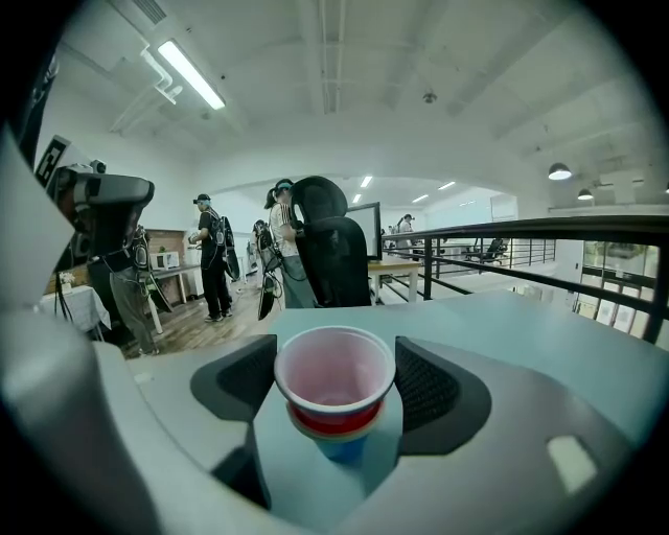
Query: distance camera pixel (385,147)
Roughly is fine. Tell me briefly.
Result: Estimated at 8 feet.
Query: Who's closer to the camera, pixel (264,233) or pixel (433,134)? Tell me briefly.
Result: Pixel (264,233), I think.
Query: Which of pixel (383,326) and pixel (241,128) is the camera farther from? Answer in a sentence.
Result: Pixel (241,128) sits farther back.
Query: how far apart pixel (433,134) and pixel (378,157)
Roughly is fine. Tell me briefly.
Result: 5 feet or so.
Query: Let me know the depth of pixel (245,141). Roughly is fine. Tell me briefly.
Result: 8 feet.
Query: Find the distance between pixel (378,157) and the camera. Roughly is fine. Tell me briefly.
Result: 9 feet, roughly.
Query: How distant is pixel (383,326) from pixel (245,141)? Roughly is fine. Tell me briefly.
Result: Somewhere around 12 feet.
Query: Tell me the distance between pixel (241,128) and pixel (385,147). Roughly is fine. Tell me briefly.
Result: Roughly 9 feet.
